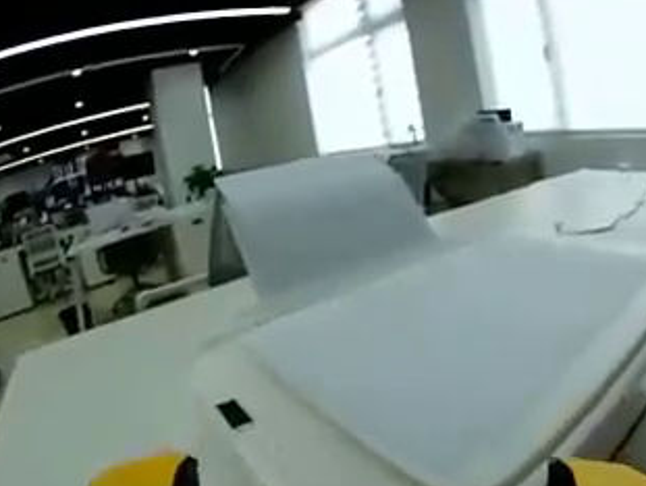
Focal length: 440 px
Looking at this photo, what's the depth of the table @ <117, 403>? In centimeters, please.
Depth: 55.8 cm.

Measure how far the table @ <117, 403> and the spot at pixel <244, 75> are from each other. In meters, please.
approx 6.080 m

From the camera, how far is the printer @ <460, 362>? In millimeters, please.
Close to 236 mm.

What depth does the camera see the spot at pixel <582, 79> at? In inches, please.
Approximately 85.3 in.

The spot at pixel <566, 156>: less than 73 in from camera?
no

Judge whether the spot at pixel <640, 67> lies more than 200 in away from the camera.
no

